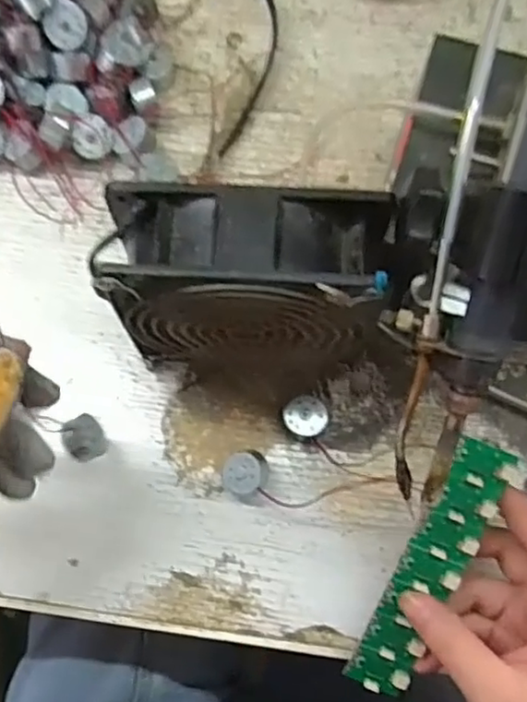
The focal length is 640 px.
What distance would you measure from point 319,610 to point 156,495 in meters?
0.112

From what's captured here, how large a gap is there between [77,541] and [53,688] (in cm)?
13.3

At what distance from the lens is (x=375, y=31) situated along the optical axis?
44.7cm

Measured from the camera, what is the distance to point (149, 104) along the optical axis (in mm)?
405

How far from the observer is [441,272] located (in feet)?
0.851

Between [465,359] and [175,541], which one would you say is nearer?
[465,359]

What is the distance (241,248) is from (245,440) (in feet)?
0.426

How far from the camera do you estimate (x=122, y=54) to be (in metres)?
0.408

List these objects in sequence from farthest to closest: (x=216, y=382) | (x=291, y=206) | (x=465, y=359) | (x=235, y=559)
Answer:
(x=216, y=382), (x=235, y=559), (x=291, y=206), (x=465, y=359)

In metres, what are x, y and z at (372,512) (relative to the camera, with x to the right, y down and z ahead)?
(0.060, 0.092, 0.351)

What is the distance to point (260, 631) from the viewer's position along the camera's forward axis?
0.330 meters

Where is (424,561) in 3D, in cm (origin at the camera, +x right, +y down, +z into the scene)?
(7.9, 10.6, 31.0)

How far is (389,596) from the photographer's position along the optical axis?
12.22 inches

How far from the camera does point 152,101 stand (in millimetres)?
405

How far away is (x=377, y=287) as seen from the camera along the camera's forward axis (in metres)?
0.268

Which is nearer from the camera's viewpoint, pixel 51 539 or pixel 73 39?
pixel 51 539

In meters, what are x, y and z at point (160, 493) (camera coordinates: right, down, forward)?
(-0.059, 0.082, 0.354)

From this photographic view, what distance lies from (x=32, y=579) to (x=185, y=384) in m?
0.141

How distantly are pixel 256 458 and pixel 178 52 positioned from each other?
0.258m

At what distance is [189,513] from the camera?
350mm

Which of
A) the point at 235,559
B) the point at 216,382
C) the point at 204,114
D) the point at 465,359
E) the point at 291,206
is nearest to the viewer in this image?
the point at 465,359

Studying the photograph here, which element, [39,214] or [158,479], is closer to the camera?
[158,479]

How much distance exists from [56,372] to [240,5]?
256mm
